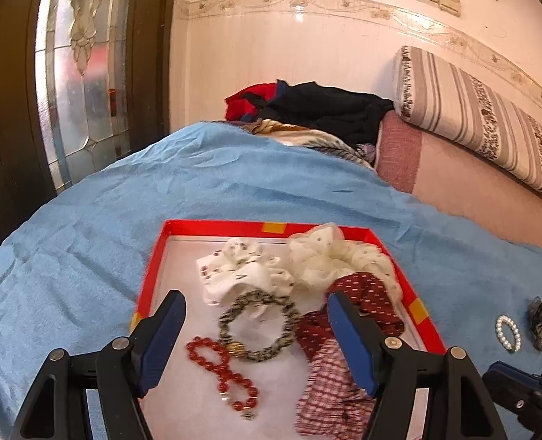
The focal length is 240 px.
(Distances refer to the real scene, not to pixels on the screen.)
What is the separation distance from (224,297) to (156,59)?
1022mm

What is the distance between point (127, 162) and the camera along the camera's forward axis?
1.482 ft

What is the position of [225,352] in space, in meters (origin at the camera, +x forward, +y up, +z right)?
(0.163, -0.101, -0.034)

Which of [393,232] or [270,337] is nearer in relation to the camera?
[270,337]

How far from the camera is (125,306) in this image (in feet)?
0.61

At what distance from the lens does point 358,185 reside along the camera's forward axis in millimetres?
490

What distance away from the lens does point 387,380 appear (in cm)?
5.4

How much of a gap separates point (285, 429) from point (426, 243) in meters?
0.36

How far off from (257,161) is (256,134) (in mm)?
163

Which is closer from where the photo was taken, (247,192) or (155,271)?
(155,271)

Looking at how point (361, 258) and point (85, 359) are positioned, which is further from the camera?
point (361, 258)

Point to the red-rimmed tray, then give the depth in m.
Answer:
[149, 274], 0.196 m

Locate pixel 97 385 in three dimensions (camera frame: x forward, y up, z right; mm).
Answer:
(50, -55, -57)

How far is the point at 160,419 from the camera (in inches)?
4.38

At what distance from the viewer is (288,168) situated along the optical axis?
0.49 m

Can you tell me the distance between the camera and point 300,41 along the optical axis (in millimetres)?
704

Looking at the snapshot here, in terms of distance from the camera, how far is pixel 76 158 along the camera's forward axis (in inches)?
23.49

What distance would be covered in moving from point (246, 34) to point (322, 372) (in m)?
1.04
